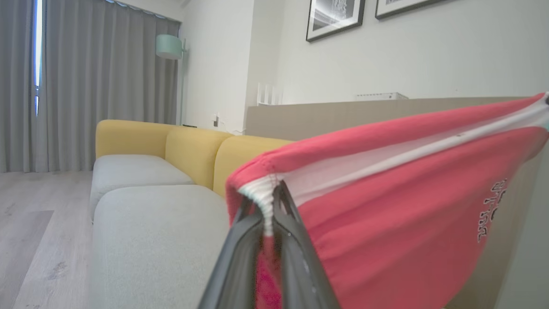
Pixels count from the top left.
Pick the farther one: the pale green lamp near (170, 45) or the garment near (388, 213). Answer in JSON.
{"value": "pale green lamp"}
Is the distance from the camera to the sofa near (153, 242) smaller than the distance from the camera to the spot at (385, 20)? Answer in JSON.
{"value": true}
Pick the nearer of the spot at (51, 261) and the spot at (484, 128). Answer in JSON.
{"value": "spot at (484, 128)"}
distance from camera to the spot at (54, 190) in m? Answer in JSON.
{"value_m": 1.876}
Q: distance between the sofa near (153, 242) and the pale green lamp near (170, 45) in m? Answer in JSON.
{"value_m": 2.617}
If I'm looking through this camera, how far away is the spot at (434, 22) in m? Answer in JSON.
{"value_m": 1.025}
